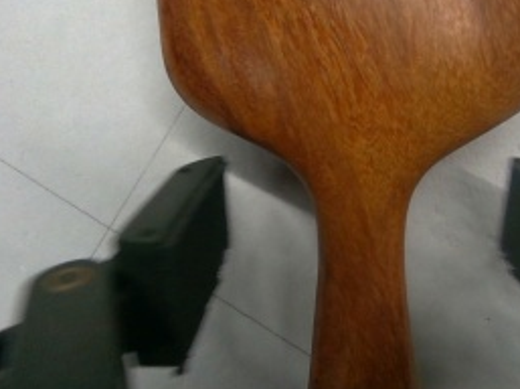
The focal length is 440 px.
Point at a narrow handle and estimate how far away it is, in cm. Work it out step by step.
Pixel: (363, 365)
Opposite edges: (318, 295), (405, 295)
Apparent size = 405 - 318 = 87 px
Physical size ~ 1.5 cm
Depth = focal length * physical size / apparent size = 440 * 1.5 / 87 = 7.6 cm
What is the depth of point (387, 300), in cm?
7.7
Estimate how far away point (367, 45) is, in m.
0.07
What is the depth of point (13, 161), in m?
0.12
